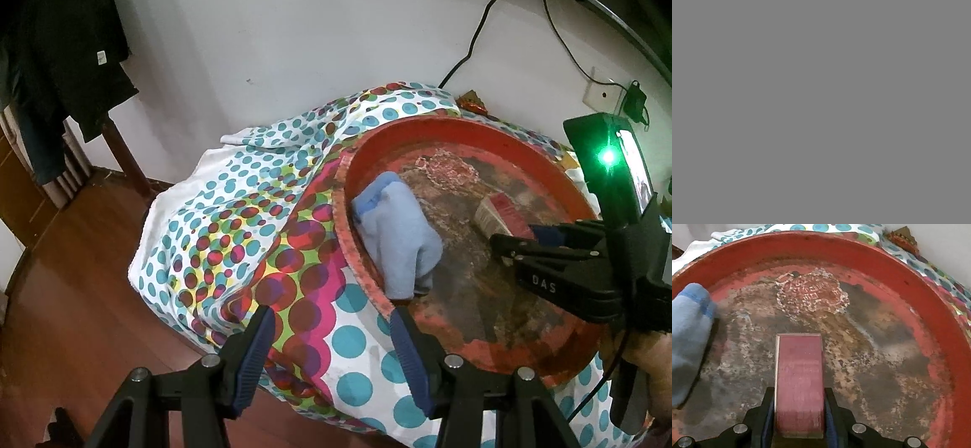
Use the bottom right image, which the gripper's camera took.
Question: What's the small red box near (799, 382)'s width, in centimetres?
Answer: 3.0

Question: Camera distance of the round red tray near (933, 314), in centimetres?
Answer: 16.7

